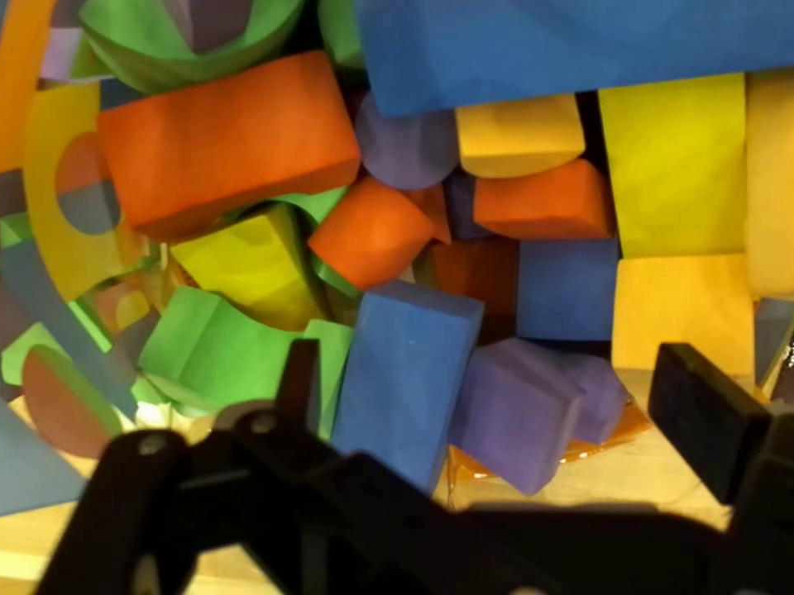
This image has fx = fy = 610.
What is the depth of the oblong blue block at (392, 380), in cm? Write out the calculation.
True span: about 3.9 cm
Opposite edges: (346, 368), (456, 398)
Span in pixels = sqrt((456 - 346)^2 + (398 - 368)^2) = 114 px
Depth = focal length * true span / span in pixels = 610 * 3.9 / 114 = 20.9 cm
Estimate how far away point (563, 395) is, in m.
0.20
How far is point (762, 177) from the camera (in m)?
0.17
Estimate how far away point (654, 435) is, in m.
0.31
